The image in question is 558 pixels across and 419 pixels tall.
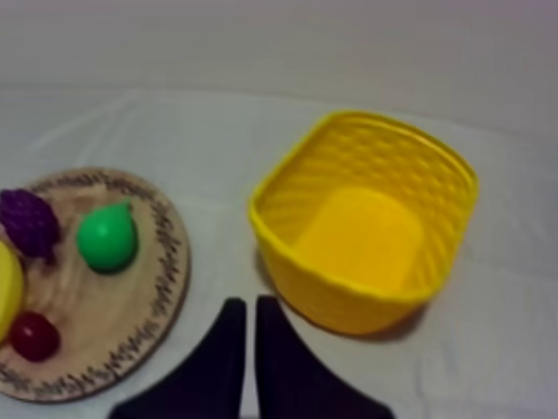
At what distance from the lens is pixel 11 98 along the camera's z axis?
66.1 cm

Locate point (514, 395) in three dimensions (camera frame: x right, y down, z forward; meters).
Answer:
(0.238, 0.186, 0.362)

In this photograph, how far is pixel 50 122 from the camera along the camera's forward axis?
61.2 cm

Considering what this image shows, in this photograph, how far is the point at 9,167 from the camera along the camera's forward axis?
54.7 cm

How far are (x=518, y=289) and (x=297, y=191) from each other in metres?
0.282

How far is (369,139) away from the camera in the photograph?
18.97 inches

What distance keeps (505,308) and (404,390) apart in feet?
0.515

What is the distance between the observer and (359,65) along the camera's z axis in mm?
605

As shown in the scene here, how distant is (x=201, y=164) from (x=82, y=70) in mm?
321

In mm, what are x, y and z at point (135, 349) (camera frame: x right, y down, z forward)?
(-135, 132, 378)

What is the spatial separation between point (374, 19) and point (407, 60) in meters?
0.079

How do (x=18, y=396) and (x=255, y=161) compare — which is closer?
(x=18, y=396)

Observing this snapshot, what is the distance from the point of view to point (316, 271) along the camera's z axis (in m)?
0.328

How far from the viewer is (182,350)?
39.2 centimetres

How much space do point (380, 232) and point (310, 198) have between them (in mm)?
90

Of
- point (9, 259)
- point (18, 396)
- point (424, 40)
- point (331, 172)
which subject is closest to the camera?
point (18, 396)

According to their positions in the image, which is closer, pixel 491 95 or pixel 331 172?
pixel 331 172

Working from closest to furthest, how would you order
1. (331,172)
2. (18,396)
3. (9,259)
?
(18,396)
(9,259)
(331,172)

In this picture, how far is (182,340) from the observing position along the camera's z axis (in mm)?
398

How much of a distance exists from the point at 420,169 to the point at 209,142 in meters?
0.281

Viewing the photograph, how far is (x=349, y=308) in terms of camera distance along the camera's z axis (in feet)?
1.135

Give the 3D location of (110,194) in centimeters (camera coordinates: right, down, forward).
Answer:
(-20.6, -1.9, 50.5)
